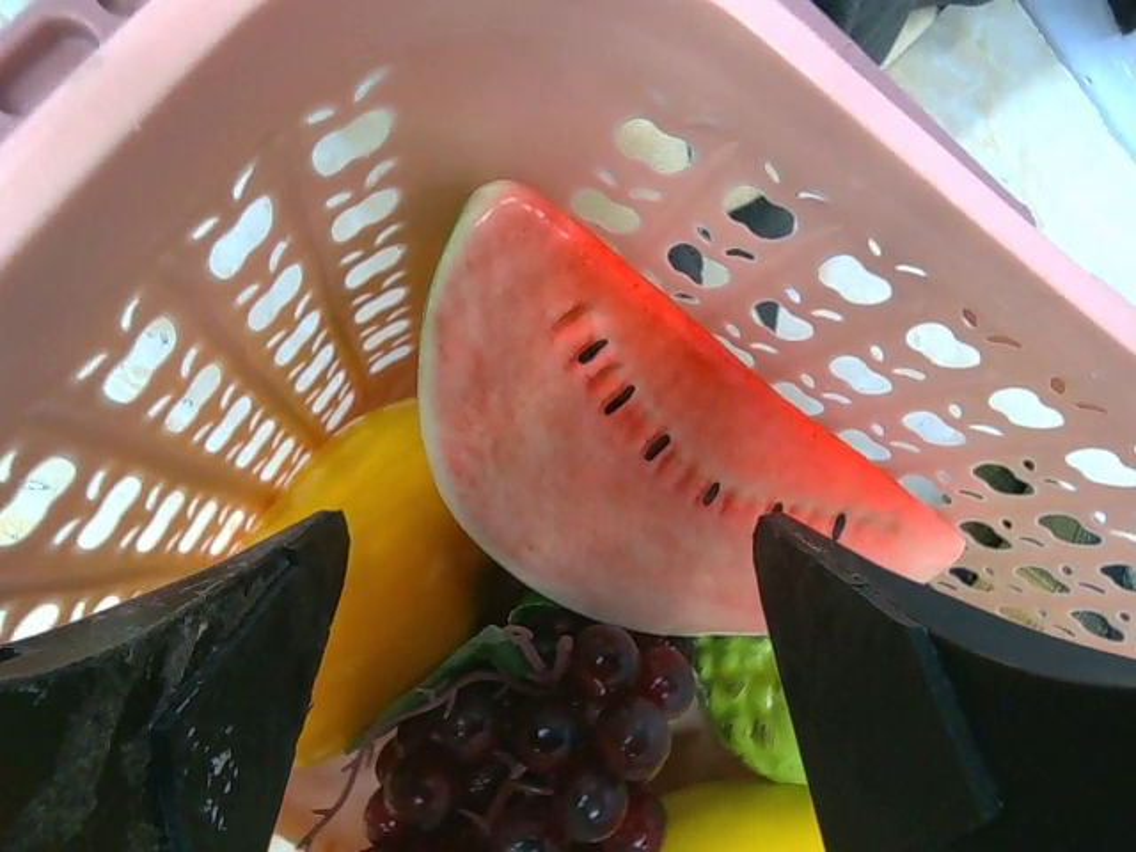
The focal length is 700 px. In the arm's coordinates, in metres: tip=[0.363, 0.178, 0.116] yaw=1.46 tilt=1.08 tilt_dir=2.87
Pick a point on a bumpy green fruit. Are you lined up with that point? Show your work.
Bumpy green fruit: at (742, 696)
Where the gripper would land if lowered straight down: (530, 529)
Error right in the picture ≈ 0.074 m
Error up in the picture ≈ -0.046 m
Picture right, in the arm's axes = (cos(yaw), sin(yaw)) = (cos(1.46), sin(1.46)) = (0.111, 0.994)
Picture up, in the arm's axes = (-sin(yaw), cos(yaw)) = (-0.994, 0.111)
Move = error right · picture right + error up · picture up = 0.074 · (0.111, 0.994) + (-0.046) · (-0.994, 0.111) = (0.054, 0.068) m
Goal = tip + move = (0.363, 0.178) + (0.054, 0.068) = (0.417, 0.246) m
Distance to move = √(0.054² + 0.068²) = 0.087 m
Lined up (within 0.02 m)? 0.087 ≥ 0.02, so no
